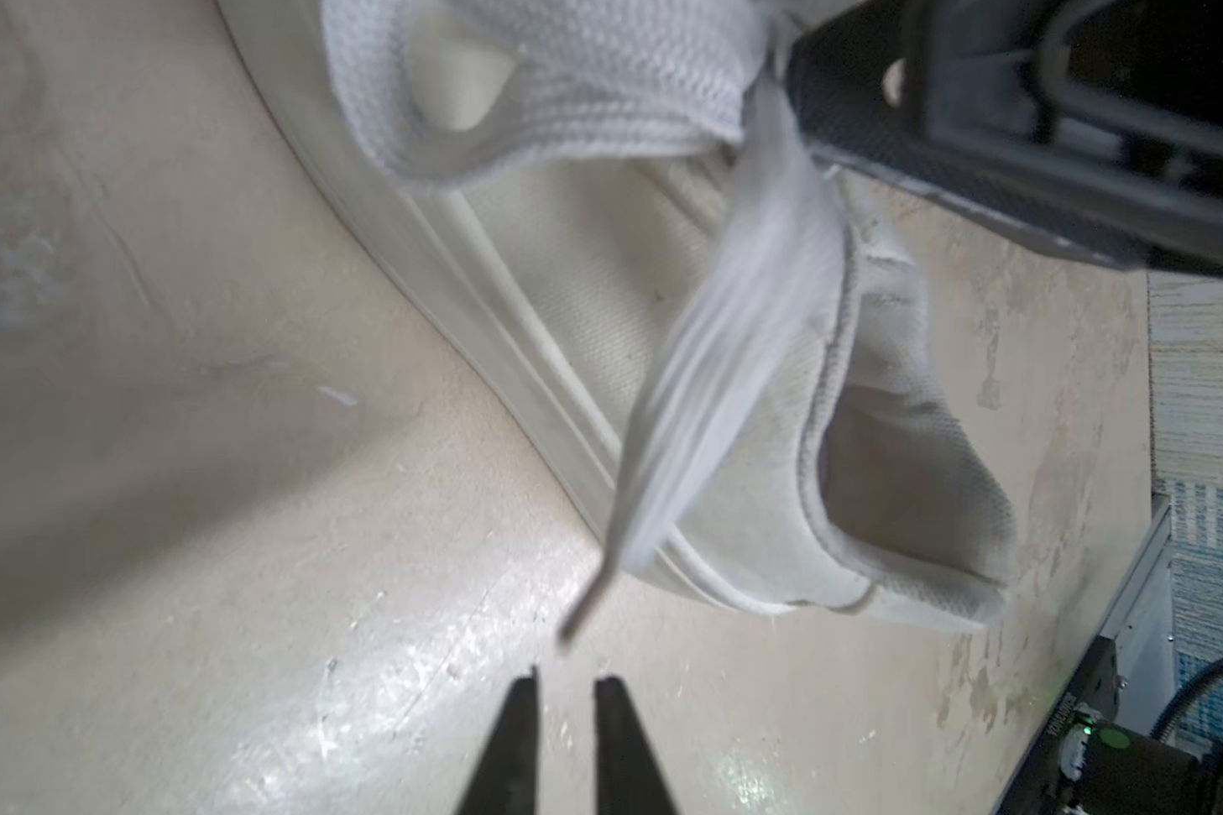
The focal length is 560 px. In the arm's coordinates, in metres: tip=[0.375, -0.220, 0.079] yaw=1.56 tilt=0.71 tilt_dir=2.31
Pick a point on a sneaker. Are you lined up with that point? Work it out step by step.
Sneaker: at (781, 505)
Where the gripper would land if lowered straight down: (434, 597)
Gap right in the picture ≈ 0.046 m
Gap up in the picture ≈ 0.029 m
Picture right, in the arm's axes = (cos(yaw), sin(yaw)) = (cos(1.56), sin(1.56)) = (0.011, 1.000)
Picture up, in the arm's axes = (-sin(yaw), cos(yaw)) = (-1.000, 0.011)
Move = gap right × picture right + gap up × picture up = 0.046 × (0.011, 1.000) + 0.029 × (-1.000, 0.011) = (-0.028, 0.046) m
Target = tip + move = (0.375, -0.220) + (-0.028, 0.046) = (0.347, -0.174) m
Distance to move = √((-0.028)² + 0.046²) = 0.054 m
Lined up (within 0.02 m)? 0.054 ≥ 0.02, so no
